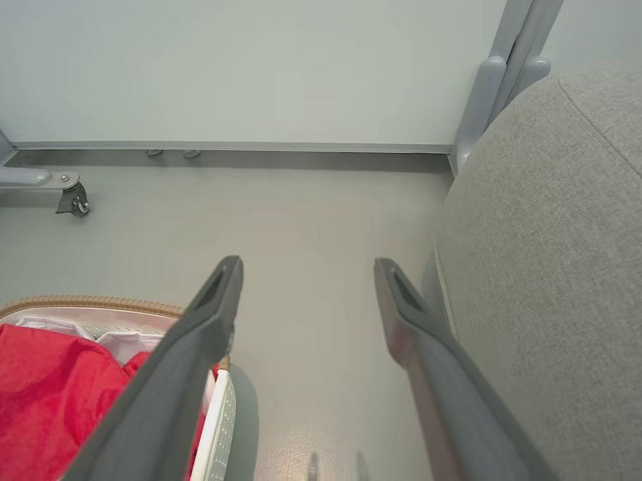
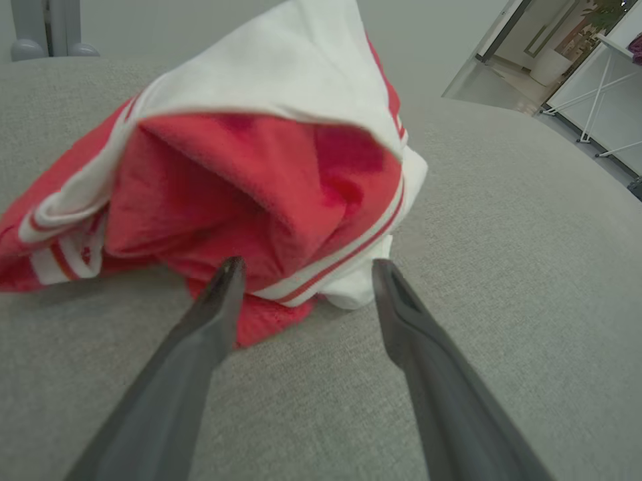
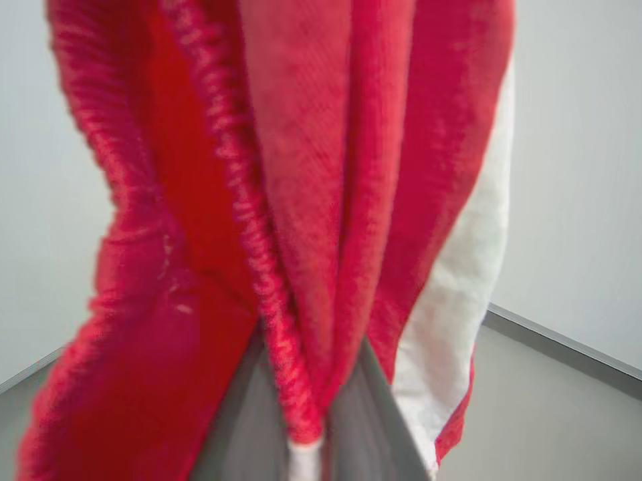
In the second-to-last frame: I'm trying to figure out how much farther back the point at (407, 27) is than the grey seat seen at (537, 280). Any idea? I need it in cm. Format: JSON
{"result_cm": 48.2}
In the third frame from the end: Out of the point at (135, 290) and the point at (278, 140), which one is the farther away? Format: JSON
{"result": "point at (278, 140)"}
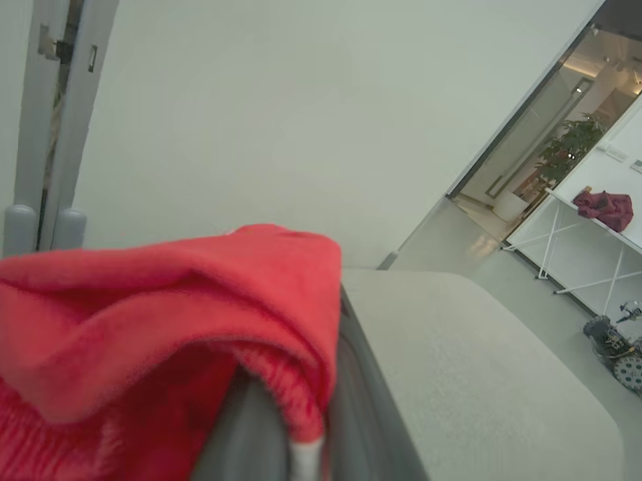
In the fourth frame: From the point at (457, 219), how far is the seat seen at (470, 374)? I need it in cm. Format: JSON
{"result_cm": 354.5}
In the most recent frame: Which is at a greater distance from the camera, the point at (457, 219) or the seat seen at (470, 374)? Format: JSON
{"result": "point at (457, 219)"}
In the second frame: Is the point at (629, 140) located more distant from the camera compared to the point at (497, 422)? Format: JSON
{"result": true}
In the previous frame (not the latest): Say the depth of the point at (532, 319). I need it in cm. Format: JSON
{"result_cm": 63.0}
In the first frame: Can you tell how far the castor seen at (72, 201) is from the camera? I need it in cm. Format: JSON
{"result_cm": 58.1}
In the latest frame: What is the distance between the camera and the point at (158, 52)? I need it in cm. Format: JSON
{"result_cm": 44.7}
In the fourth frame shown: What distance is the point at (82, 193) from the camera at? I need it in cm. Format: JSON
{"result_cm": 52.1}
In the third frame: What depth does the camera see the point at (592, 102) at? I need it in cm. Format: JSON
{"result_cm": 44.5}
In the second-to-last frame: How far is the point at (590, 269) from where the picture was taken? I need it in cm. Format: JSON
{"result_cm": 53.6}
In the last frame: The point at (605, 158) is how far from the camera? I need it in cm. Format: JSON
{"result_cm": 314.4}
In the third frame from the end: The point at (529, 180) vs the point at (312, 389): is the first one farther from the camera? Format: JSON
{"result": true}
